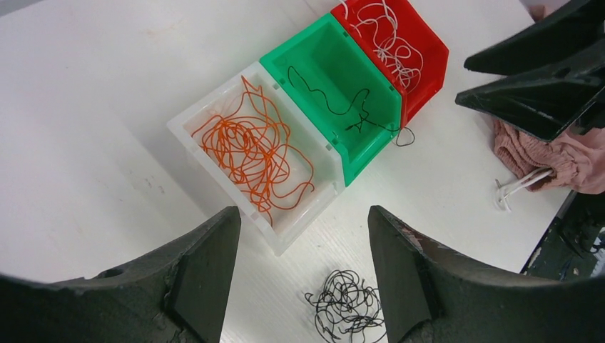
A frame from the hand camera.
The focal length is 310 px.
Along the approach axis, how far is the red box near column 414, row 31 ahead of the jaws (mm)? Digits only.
362

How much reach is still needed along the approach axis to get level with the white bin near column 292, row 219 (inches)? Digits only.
4.3

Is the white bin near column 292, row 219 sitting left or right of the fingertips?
left

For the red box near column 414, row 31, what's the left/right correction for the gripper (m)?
right: 0.162

